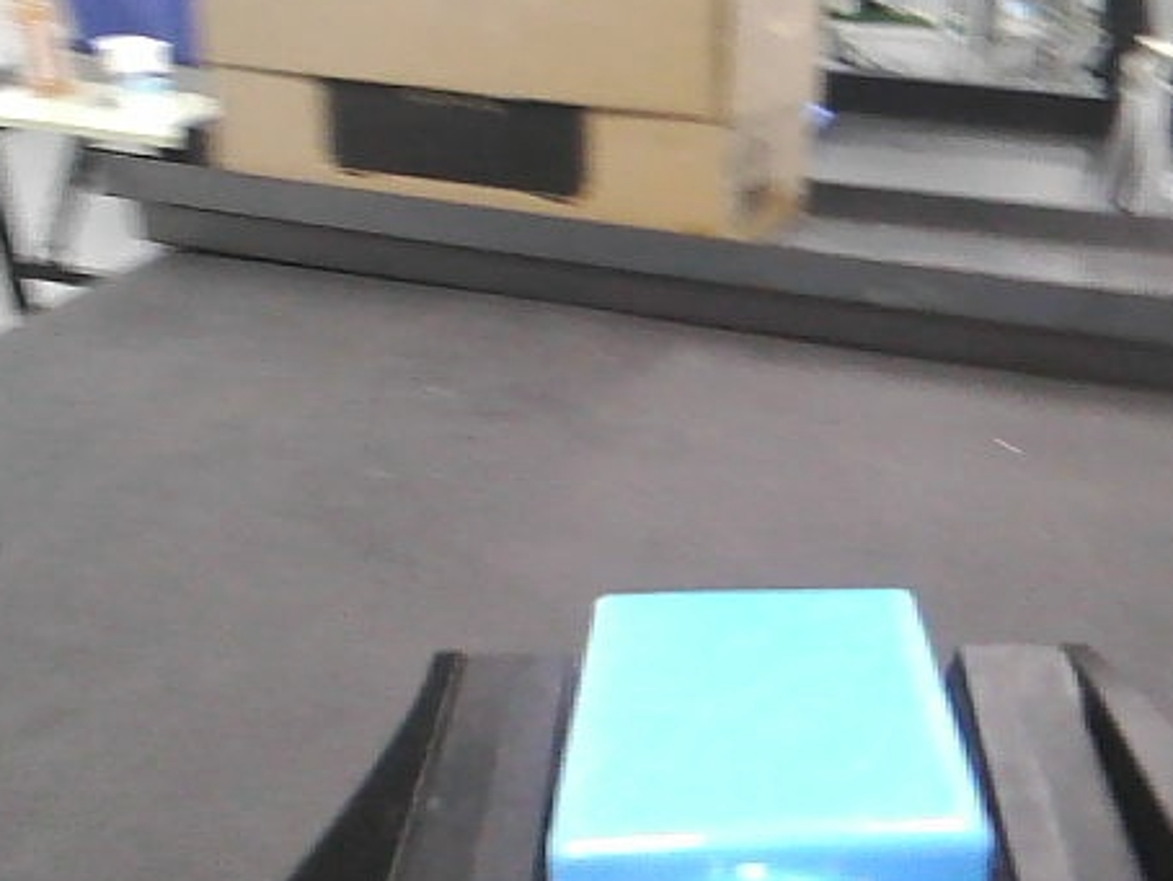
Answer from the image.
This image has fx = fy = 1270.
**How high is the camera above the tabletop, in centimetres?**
41.7 centimeters.

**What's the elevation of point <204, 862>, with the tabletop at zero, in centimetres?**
0.0 centimeters.

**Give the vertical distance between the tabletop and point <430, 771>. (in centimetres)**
35.0 centimeters.

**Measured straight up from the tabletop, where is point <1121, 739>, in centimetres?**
35.3 centimeters.

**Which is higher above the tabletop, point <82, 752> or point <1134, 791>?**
Point <1134, 791>.

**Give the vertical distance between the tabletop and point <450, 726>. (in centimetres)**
35.0 centimeters.

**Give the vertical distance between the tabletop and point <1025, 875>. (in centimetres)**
35.1 centimeters.

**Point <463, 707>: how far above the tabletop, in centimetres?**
35.0 centimeters.

